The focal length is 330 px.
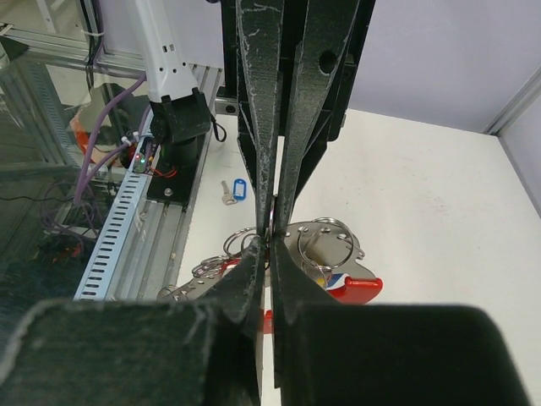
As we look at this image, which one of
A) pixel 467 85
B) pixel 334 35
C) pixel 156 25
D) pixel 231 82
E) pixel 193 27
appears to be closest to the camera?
pixel 334 35

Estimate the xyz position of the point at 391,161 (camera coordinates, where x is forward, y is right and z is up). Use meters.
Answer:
(0.706, 0.258, 0.093)

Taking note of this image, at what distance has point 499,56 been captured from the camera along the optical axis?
0.726 metres

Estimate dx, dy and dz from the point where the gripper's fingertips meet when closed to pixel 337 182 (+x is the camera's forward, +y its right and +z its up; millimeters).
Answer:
(493, 130, 63)

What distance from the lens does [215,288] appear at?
3.44 inches

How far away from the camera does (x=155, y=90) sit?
0.457m

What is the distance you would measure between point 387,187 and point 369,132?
16.1 centimetres

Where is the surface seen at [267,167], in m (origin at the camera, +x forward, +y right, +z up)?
(0.145, -0.002, 0.016)

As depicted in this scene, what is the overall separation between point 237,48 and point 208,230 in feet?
1.296

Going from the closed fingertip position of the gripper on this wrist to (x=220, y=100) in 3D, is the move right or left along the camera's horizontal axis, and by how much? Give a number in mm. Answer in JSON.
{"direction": "left", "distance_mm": 30}

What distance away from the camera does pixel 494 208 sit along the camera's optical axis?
2.224 feet

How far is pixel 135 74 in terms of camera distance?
74.3 cm

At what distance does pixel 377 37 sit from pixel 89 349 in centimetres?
81.6

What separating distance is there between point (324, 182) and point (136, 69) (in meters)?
0.492

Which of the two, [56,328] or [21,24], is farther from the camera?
[21,24]

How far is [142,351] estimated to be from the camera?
0.031 meters

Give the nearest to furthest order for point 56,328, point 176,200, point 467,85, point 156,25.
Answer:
point 56,328 < point 156,25 < point 176,200 < point 467,85

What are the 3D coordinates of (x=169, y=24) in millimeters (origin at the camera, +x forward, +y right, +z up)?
(433, -136, 239)

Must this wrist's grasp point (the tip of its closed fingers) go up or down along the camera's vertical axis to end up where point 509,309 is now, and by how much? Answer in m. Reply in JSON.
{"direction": "down", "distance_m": 0.155}

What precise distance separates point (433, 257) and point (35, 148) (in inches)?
39.66

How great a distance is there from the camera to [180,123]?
1.601 ft

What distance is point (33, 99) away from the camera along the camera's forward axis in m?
0.780

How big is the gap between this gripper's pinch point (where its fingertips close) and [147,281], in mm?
374

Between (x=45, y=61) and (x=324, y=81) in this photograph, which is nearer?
(x=324, y=81)

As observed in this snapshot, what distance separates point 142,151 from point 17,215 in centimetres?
36.3

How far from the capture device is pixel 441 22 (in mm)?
677

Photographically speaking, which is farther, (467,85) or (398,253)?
(467,85)
